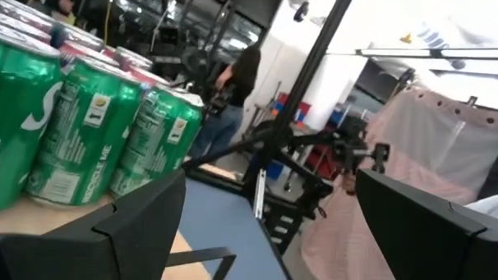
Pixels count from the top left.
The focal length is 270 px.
<question>Tell me the horizontal and vertical moves to align the end effector with the green can near (22, 83).</question>
<answer>0.148 metres left / 0.030 metres up.</answer>
<question>Can you tell how far the green can near (22, 83) is from the camera?</question>
<answer>0.161 metres.</answer>
